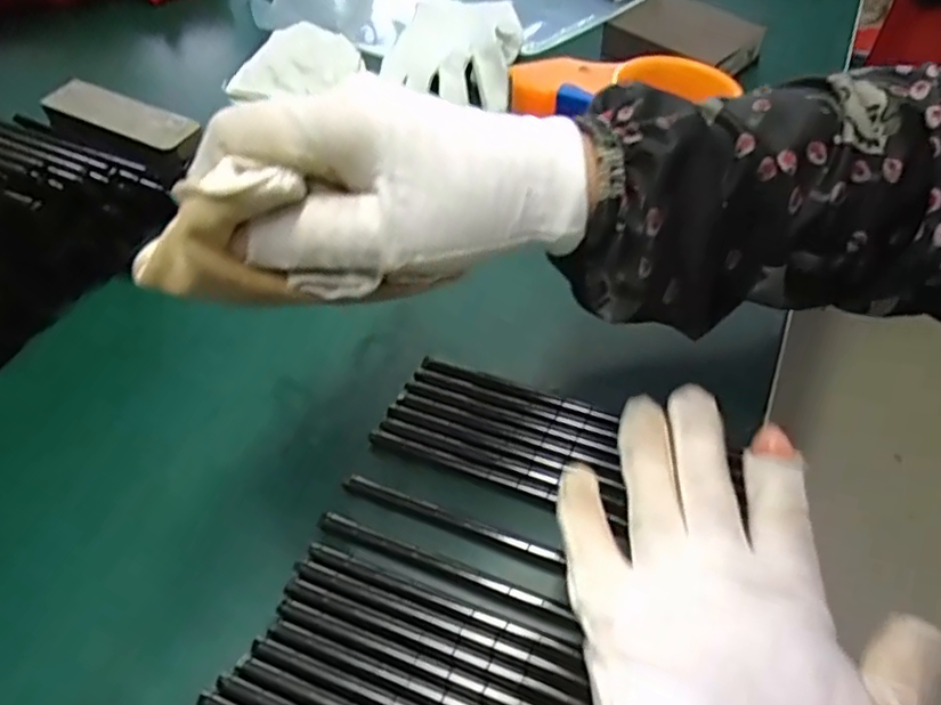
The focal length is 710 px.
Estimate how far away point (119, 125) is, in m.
0.464
